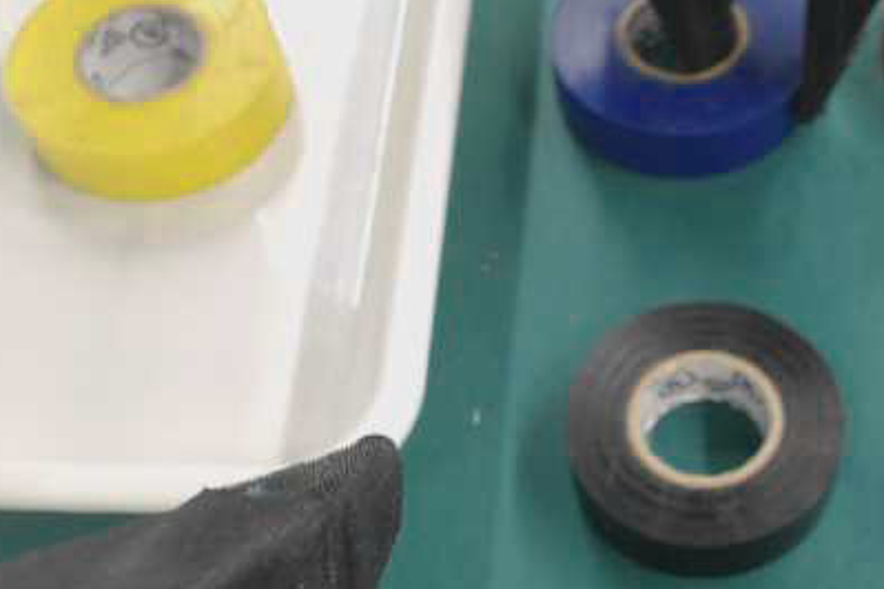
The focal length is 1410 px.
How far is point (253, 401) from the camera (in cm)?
35.8
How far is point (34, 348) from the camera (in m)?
0.366
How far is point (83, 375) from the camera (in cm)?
36.3
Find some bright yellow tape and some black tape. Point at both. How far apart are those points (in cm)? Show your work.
Bright yellow tape: pixel (145, 76), depth ≈ 39.5 cm
Black tape: pixel (687, 530), depth ≈ 32.0 cm
Offset in the image plane ≈ 19.2 cm
Depth offset = 39.5 - 32.0 = 7.5 cm
Distance = √(offset in the image plane² + depth offset²) = √(19.2² + 7.5²) = 20.6 cm
